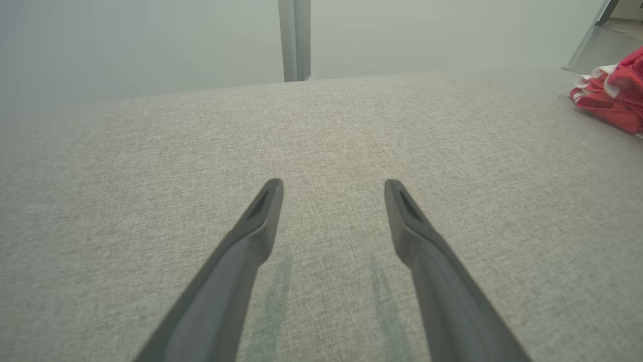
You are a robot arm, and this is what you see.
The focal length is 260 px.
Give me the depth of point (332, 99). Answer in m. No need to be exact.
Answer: Around 0.25 metres.
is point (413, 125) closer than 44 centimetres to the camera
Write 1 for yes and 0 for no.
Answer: 1
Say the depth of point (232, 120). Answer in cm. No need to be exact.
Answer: 22 centimetres from the camera.
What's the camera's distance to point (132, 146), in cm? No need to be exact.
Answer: That's 19 centimetres.
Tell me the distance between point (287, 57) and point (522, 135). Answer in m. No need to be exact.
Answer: Somewhere around 0.51 metres.
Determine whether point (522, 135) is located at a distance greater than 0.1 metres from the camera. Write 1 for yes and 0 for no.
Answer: 1
